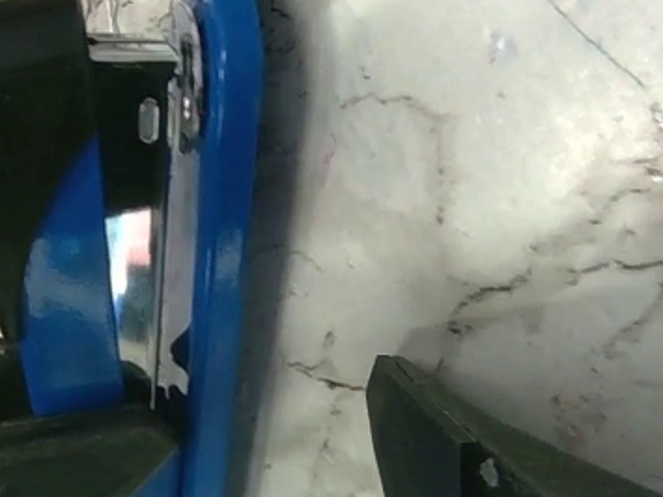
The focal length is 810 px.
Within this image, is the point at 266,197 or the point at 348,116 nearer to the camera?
the point at 348,116

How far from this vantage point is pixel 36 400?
0.537ft

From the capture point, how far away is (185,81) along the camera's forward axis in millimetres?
143

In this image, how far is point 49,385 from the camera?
162mm

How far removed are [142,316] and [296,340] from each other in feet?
0.109

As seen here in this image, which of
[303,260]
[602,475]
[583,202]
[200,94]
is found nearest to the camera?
[602,475]

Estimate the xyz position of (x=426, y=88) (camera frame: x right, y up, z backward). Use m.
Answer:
(0.014, 0.025, -0.133)

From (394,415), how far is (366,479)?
36 mm

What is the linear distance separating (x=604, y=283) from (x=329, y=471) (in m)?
0.081

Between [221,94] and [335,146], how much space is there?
23mm

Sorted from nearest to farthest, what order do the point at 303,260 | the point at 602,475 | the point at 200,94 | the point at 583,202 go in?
the point at 602,475
the point at 583,202
the point at 200,94
the point at 303,260

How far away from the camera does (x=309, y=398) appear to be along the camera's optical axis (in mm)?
176

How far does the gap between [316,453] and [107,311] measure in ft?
0.184

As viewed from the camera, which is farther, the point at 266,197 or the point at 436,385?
the point at 266,197

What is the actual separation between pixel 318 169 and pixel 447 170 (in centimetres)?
3.0

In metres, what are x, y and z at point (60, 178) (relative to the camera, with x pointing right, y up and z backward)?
(-0.049, 0.013, -0.141)

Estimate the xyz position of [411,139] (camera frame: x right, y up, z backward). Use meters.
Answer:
(0.013, 0.018, -0.138)

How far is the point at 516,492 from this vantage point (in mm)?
88

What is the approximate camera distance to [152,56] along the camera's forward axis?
0.481 feet

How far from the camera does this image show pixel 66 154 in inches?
5.48

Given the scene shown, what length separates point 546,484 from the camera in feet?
0.296

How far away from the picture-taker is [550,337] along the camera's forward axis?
128mm
